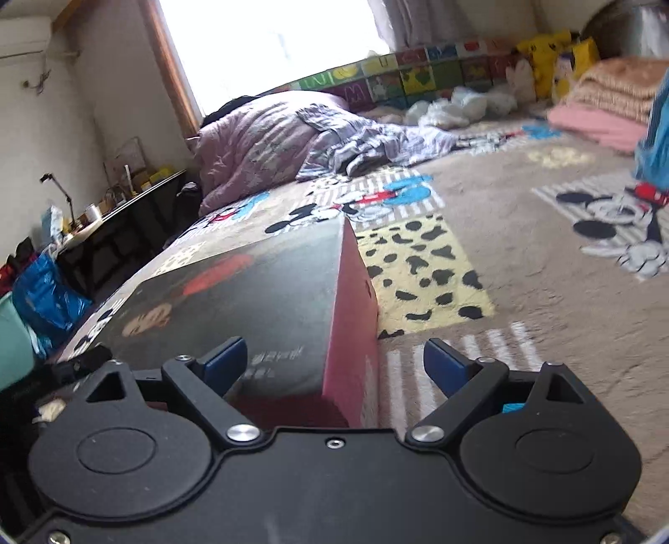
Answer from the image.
Query: Range to the blanket @ x=544, y=293 in inches? No need to be exact.
Result: From the look of it, the blanket @ x=544, y=293 is 10 inches from the camera.
Query: What's the front-to-back distance from the surface at x=180, y=304 to the surface at x=283, y=118, relative to the camera in inches? No need to be exact.
Result: Along the optical axis, the surface at x=283, y=118 is offset behind the surface at x=180, y=304 by 35 inches.
Query: Next, the distance between the blanket @ x=544, y=293 and the surface at x=575, y=160. Use inches. No need to be exact.
Result: Measured point to point, the blanket @ x=544, y=293 and the surface at x=575, y=160 are 18 inches apart.
